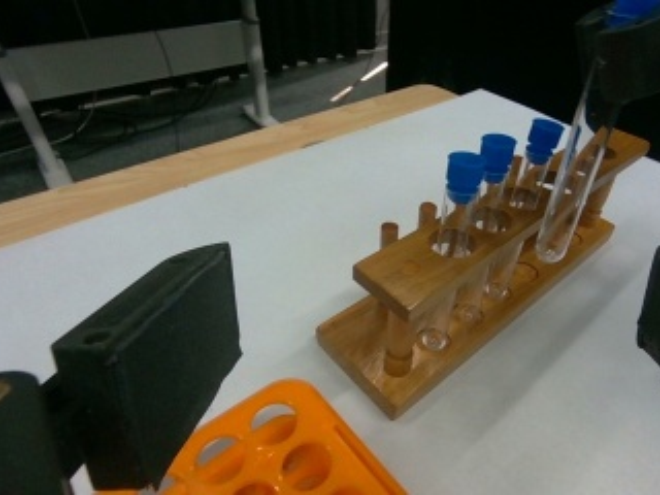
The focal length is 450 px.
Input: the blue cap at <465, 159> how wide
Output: approximately 0.6 inches
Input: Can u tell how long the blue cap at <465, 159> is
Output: approximately 0.9 inches
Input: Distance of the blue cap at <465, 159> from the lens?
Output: approximately 7.6 inches
